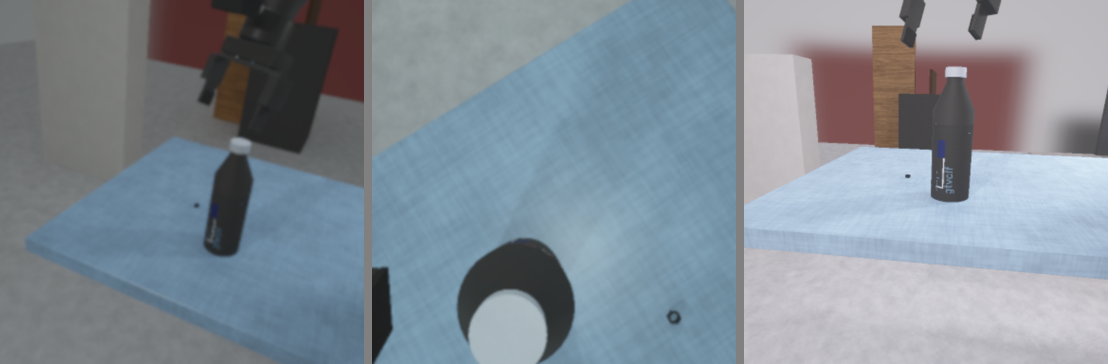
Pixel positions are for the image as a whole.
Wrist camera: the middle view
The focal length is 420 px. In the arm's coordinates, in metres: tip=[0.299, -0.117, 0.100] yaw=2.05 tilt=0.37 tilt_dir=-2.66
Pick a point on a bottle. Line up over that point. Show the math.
Bottle: pixel (512, 314)
Spot straight below the gripper: (556, 271)
Offset right in the picture ≈ -0.019 m
Offset up in the picture ≈ -0.010 m
Picture right, in the arm's axes = (cos(yaw), sin(yaw)) = (cos(2.05), sin(2.05)) = (-0.461, 0.887)
Picture up, in the arm's axes = (-sin(yaw), cos(yaw)) = (-0.887, -0.461)
Move = offset right × picture right + offset up × picture up = -0.019 × (-0.461, 0.887) + (-0.010) × (-0.887, -0.461) = (0.018, -0.012) m
Goal = tip + move = (0.299, -0.117) + (0.018, -0.012) = (0.317, -0.129) m
Length of the move = √(0.018² + (-0.012)²) = 0.022 m
Lined up to begin with (within 0.02 m)? 0.022 ≥ 0.02, so no
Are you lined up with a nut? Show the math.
Nut: pixel (677, 319)
Spot straight below the gripper: (556, 271)
Offset right in the picture ≈ 0.104 m
Offset up in the picture ≈ -0.051 m
Picture right, in the arm's axes = (cos(yaw), sin(yaw)) = (cos(2.05), sin(2.05)) = (-0.461, 0.887)
Picture up, in the arm's axes = (-sin(yaw), cos(yaw)) = (-0.887, -0.461)
Move = offset right × picture right + offset up × picture up = 0.104 × (-0.461, 0.887) + (-0.051) × (-0.887, -0.461) = (-0.003, 0.116) m
Goal = tip + move = (0.299, -0.117) + (-0.003, 0.116) = (0.296, -0.001) m
Length of the move = √((-0.003)² + 0.116²) = 0.116 m
Lined up (within 0.02 m)? 0.116 ≥ 0.02, so no
